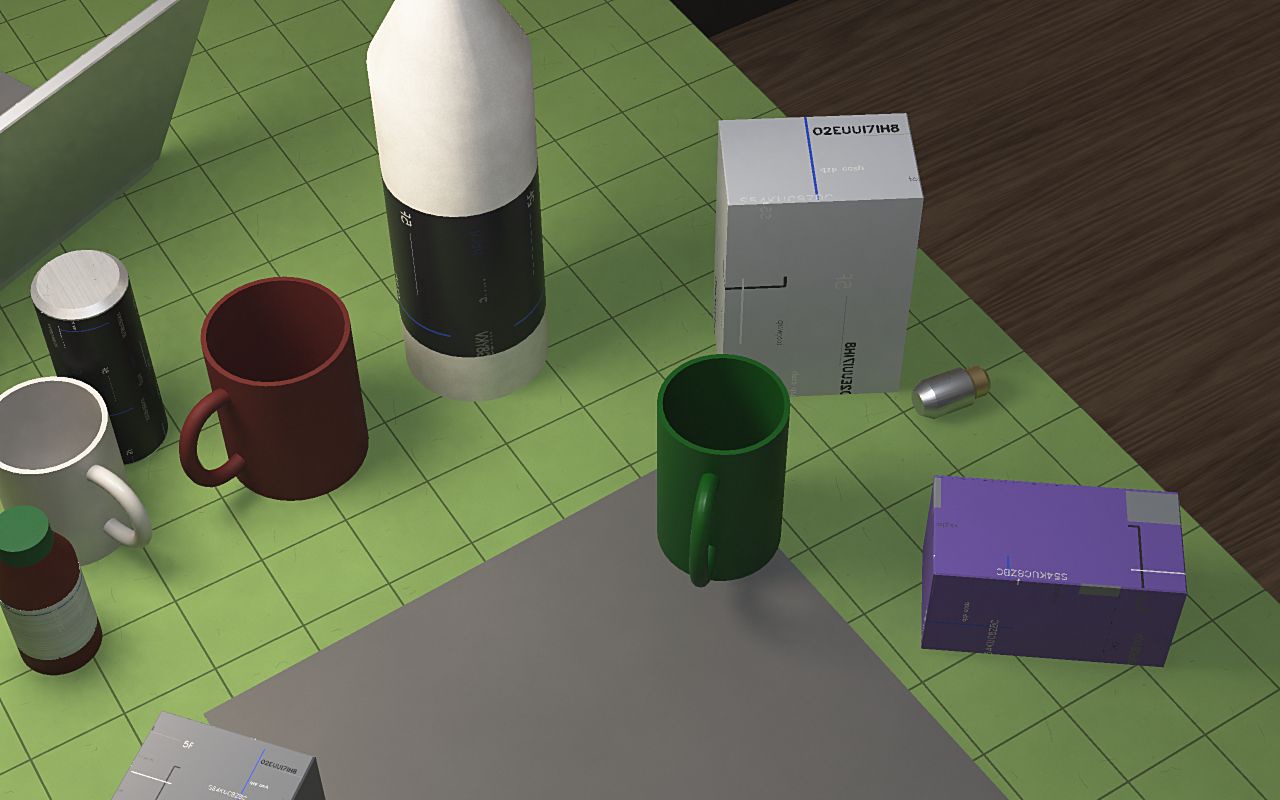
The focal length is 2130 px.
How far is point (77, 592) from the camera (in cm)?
112.4
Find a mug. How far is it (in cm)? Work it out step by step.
Position in the image: (78, 485)
Edge pixels: (25, 382), (95, 561)
Apparent size = √((95 - 25)² + (561 - 382)²) = 192 px
Real size ≈ 10.8 cm
Depth = focal length · real size / apparent size = 2130 · 10.8 / 192 = 119.8 cm
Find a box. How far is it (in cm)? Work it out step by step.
Position in the image: (817, 248)
Edge pixels: (715, 251), (915, 256)
Apparent size = √((915 - 715)² + (256 - 251)²) = 200 px
Real size ≈ 11.3 cm
Depth = focal length · real size / apparent size = 2130 · 11.3 / 200 = 120.3 cm
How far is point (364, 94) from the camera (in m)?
1.466
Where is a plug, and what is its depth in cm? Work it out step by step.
Position in the image: (950, 391)
Edge pixels: (913, 405), (988, 377)
Apparent size = √((988 - 913)² + (405 - 377)²) = 80 px
Real size ≈ 4.9 cm
Depth = focal length · real size / apparent size = 2130 · 4.9 / 80 = 130.5 cm
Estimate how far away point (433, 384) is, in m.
1.281
